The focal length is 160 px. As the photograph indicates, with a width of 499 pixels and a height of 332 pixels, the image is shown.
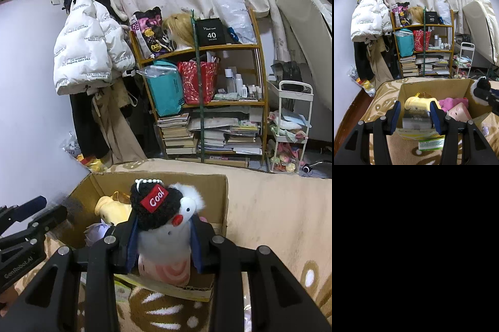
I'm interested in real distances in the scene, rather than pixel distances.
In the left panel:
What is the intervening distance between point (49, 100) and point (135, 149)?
733 millimetres

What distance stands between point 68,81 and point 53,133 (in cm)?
55.1

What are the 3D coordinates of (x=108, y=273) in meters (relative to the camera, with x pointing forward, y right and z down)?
(0.051, -0.024, 0.045)

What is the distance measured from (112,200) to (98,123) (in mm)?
778

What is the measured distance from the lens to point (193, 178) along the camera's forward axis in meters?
0.21

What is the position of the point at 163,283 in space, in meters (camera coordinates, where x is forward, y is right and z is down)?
(0.100, -0.002, 0.093)

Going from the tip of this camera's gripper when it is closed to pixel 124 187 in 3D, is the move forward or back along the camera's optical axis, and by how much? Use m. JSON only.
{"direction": "forward", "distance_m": 0.136}

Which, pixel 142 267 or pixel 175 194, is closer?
pixel 175 194

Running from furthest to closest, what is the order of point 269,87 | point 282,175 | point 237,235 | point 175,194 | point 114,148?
point 114,148
point 269,87
point 282,175
point 237,235
point 175,194

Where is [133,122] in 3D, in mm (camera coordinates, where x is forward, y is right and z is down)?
(1035, -225, -300)

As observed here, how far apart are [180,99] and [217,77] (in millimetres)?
284

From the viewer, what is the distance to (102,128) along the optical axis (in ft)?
3.05

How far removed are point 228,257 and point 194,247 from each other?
0.03 metres

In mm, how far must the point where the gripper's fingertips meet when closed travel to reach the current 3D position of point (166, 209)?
30

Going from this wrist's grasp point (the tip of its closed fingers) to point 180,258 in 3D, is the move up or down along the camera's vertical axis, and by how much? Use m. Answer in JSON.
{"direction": "down", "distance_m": 0.030}

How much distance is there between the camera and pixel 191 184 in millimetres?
217

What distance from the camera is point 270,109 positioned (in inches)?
28.97

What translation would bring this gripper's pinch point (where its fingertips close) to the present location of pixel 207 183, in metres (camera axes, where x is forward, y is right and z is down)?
(0.079, 0.056, -0.016)

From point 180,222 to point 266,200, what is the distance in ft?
0.83

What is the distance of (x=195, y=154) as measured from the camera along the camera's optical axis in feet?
3.37

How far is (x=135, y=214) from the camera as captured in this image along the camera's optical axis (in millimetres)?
100

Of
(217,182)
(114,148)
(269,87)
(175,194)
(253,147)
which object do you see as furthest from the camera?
(114,148)

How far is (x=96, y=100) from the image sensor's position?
81.0 cm

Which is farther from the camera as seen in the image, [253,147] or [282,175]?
[253,147]

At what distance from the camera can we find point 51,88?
2.625 ft

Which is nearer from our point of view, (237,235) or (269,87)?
(237,235)

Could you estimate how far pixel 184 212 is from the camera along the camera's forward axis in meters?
0.10
